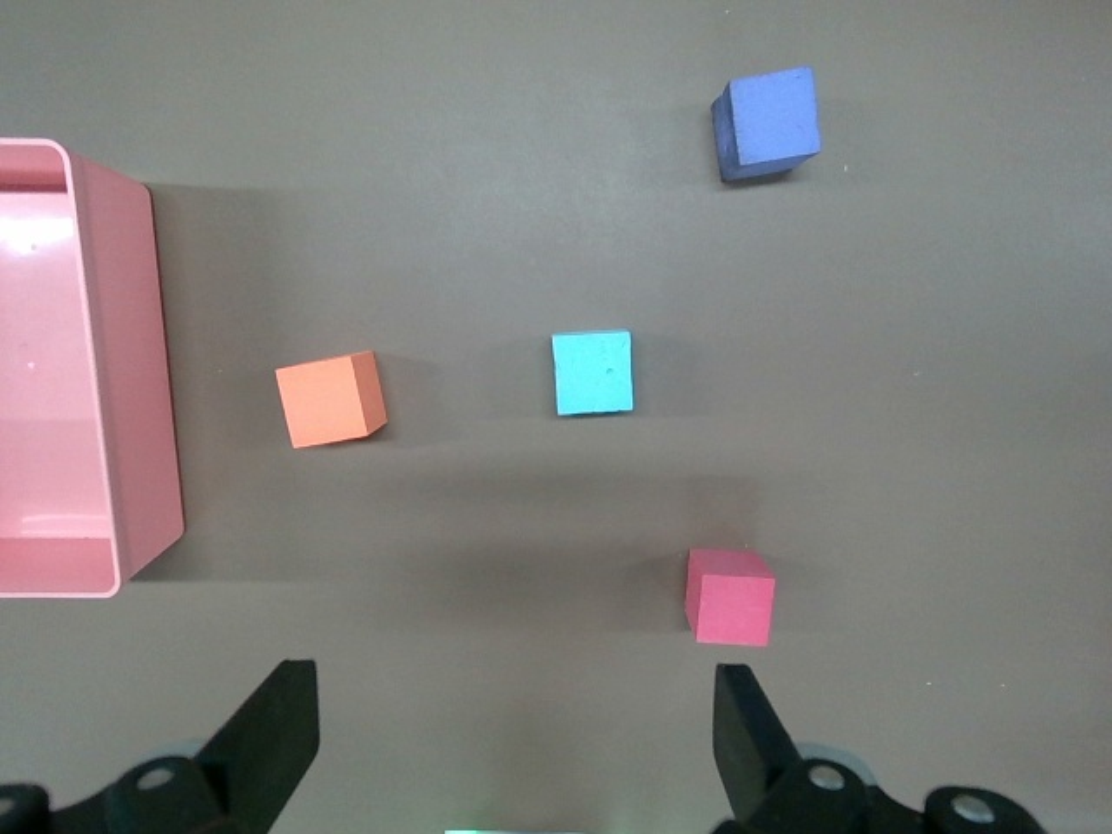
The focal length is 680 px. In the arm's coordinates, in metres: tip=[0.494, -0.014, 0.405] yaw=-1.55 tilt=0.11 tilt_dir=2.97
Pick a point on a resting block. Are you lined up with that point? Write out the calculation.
Resting block: pixel (732, 582)
Spot straight below the gripper: (557, 413)
Offset right in the picture ≈ 0.135 m
Offset up in the picture ≈ -0.137 m
Picture right, in the arm's axes = (cos(yaw), sin(yaw)) = (cos(-1.55), sin(-1.55)) = (0.021, -1.000)
Picture up, in the arm's axes = (-sin(yaw), cos(yaw)) = (1.000, 0.021)
Move = offset right × picture right + offset up × picture up = 0.135 × (0.021, -1.000) + (-0.137) × (1.000, 0.021) = (-0.134, -0.138) m
Goal = tip + move = (0.494, -0.014) + (-0.134, -0.138) = (0.360, -0.152) m
Distance to move = √((-0.134)² + (-0.138)²) = 0.192 m
Lined up (within 0.02 m)? 0.192 ≥ 0.02, so no
